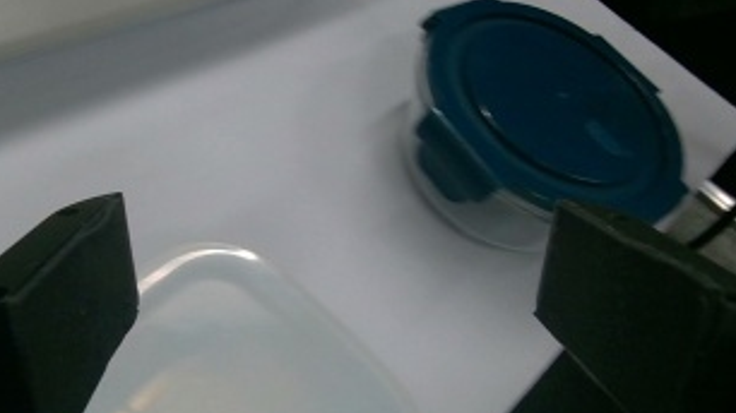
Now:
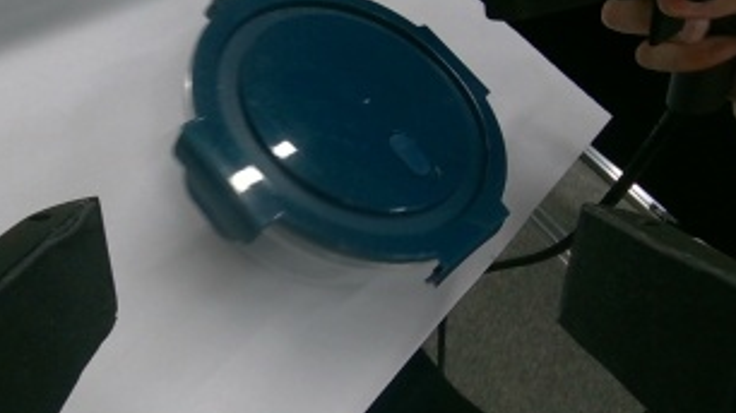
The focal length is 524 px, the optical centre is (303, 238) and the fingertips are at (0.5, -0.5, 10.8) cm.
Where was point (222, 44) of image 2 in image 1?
[446, 48]
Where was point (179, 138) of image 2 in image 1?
[423, 119]
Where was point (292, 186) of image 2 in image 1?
[516, 159]
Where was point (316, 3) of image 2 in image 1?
[509, 15]
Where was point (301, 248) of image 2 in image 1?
[521, 210]
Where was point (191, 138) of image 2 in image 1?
[437, 118]
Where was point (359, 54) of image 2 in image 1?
[550, 57]
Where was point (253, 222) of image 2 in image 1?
[491, 184]
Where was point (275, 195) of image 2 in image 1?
[506, 165]
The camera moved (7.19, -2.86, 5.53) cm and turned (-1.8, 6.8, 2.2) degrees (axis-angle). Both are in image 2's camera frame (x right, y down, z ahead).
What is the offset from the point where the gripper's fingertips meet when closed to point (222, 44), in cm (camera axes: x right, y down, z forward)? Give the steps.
Match in image 1: (446, 48)
Lens distortion: small
With the camera's turn undone = (446, 48) rotated by (1.8, -6.8, -2.2) degrees = (375, 30)
Parallax in x = 375 - 222 = 153 px
Pixels from centre = 375 - 303 = 72 px
Depth = (focal length * move right - pixels from centre * move ahead) / parallax = (524 * 7.19 - 72 * 5.53) / 153 = (3767.56 - 398.16) / 153 = 3369.4 / 153 = 22.0 cm
Right of the camera = (x - centre x) * depth / focal length = (222 - 303) * 22.0 / 524 = -3.4 cm
Down from the camera = (y - centre y) * depth / focal length = (44 - 238) * 22.0 / 524 = -8.1 cm
From the fingertips = (right, down, depth) - fingertips = (-3.4, -8.1, 22.0) - (0.5, -0.5, 10.8) = (-3.9, -7.6, 11.2) cm
Between the fingers? no
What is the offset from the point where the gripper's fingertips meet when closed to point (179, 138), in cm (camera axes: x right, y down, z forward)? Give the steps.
Match in image 1: (423, 119)
Lens distortion: small
With the camera's turn undone = (423, 119) rotated by (1.8, -6.8, -2.2) degrees = (355, 101)
Parallax in x = 355 - 179 = 176 px
Pixels from centre = 355 - 303 = 52 px
Depth = (focal length * move right - pixels from centre * move ahead) / parallax = (524 * 7.19 - 52 * 5.53) / 176 = (3767.56 - 287.56) / 176 = 3480 / 176 = 19.8 cm
Right of the camera = (x - centre x) * depth / focal length = (179 - 303) * 19.8 / 524 = -4.7 cm
Down from the camera = (y - centre y) * depth / focal length = (138 - 238) * 19.8 / 524 = -3.8 cm
From the fingertips = (right, down, depth) - fingertips = (-4.7, -3.8, 19.8) - (0.5, -0.5, 10.8) = (-5.2, -3.3, 9.0) cm
Between the fingers? no
